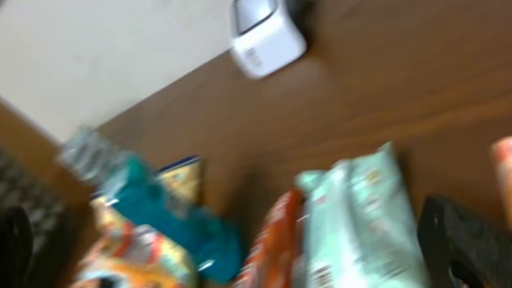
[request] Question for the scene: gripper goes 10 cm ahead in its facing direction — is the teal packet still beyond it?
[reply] nope
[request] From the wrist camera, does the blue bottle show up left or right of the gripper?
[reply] left
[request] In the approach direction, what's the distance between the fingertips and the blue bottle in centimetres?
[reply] 16.1
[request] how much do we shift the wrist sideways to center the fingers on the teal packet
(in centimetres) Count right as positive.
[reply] +8.3
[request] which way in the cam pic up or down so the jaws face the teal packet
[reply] down
